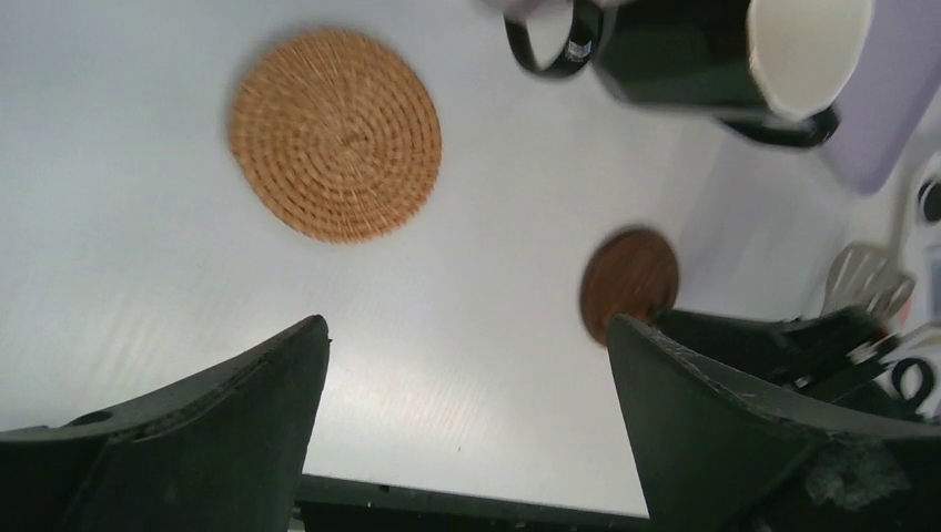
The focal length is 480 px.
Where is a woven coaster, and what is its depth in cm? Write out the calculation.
Location: (334, 130)
Edges: (261, 59), (414, 212)
Size in the image = √((414 - 261)² + (212 - 59)²) = 216 px
Real size ≈ 9.9 cm
Depth = focal length × real size / size in the image = 480 × 9.9 / 216 = 22.0 cm
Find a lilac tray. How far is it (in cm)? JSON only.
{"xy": [883, 100], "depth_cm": 42.2}
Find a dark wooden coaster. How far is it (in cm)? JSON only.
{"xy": [631, 272], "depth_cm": 33.9}
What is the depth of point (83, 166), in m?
0.192
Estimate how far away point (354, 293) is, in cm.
25.5
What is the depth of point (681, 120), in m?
0.328
